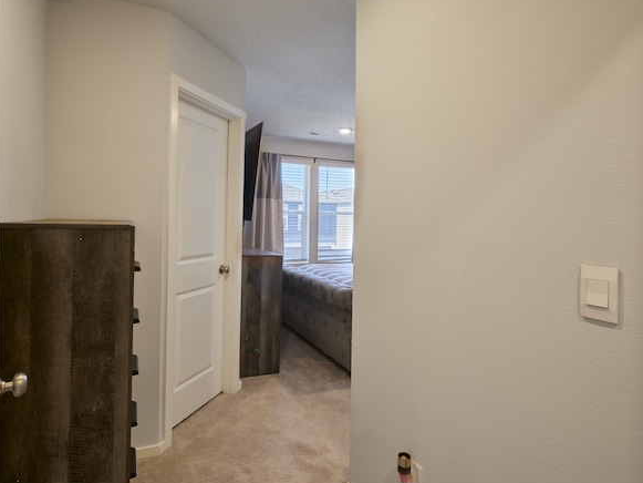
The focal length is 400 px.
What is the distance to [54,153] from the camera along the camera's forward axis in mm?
1998

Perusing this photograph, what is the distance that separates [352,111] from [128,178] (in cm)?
260

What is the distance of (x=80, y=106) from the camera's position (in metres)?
2.04

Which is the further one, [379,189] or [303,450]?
[303,450]

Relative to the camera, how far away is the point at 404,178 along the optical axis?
4.86 ft

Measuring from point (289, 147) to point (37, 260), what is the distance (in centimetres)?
472

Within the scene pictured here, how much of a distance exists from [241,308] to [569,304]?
267 centimetres

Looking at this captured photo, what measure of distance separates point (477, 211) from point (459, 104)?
13.3 inches

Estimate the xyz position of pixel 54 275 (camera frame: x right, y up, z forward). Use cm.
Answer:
(-79, -10, 117)

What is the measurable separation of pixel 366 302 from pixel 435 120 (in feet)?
2.58

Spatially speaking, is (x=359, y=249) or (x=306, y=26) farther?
(x=306, y=26)

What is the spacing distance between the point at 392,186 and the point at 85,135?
5.27 ft

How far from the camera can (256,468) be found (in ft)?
6.86

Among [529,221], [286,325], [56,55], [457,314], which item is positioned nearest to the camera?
[529,221]

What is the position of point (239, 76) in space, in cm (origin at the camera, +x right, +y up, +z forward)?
(-60, 120, 291)

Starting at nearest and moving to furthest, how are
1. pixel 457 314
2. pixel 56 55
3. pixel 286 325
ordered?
pixel 457 314
pixel 56 55
pixel 286 325

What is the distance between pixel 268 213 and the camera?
5401 mm

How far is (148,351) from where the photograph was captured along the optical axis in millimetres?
2195

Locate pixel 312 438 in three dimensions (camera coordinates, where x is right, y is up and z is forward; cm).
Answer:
(-5, -118, 240)

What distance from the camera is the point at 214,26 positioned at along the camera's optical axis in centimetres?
232

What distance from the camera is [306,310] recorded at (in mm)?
4183

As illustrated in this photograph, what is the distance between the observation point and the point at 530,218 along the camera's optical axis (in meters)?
1.03
